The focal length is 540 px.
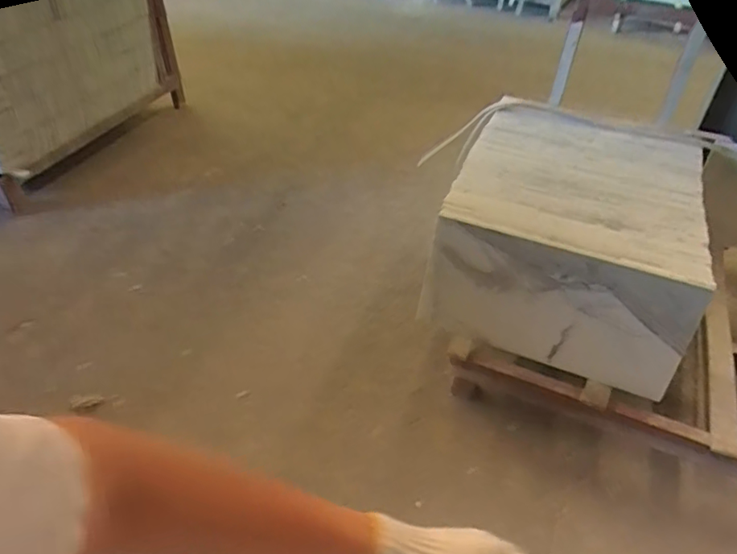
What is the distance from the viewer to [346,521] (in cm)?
38.5

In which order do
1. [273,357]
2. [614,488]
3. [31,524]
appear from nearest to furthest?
[31,524]
[614,488]
[273,357]

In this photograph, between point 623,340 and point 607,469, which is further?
point 607,469

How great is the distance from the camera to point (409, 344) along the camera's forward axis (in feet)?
4.97

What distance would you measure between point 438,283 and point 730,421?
2.335 feet

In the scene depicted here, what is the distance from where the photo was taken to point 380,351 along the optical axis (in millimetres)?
1510

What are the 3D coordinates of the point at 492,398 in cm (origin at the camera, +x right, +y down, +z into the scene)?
(32.0, 31.1, 139.4)

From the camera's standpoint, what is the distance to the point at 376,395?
1.42m

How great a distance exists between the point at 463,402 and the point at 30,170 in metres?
1.61

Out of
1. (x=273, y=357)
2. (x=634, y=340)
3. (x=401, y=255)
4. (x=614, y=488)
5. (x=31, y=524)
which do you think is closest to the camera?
(x=31, y=524)

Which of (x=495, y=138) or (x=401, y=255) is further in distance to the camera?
(x=401, y=255)

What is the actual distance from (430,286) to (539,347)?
295 millimetres

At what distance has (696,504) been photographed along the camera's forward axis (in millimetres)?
1269

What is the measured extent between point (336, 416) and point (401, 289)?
0.49 meters

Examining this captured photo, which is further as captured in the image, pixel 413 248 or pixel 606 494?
pixel 413 248

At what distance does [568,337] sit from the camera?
1.24 metres

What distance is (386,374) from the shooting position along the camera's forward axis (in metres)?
1.46

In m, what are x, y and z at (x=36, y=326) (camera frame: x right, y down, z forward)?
(-0.997, 0.149, 1.629)

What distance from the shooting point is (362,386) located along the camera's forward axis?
1.44 meters

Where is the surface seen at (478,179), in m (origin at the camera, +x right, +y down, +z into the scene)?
(0.265, -0.235, 1.305)

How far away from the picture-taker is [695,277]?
1.12 metres

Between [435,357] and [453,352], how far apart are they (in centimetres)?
6.4

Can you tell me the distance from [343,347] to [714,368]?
3.055 ft
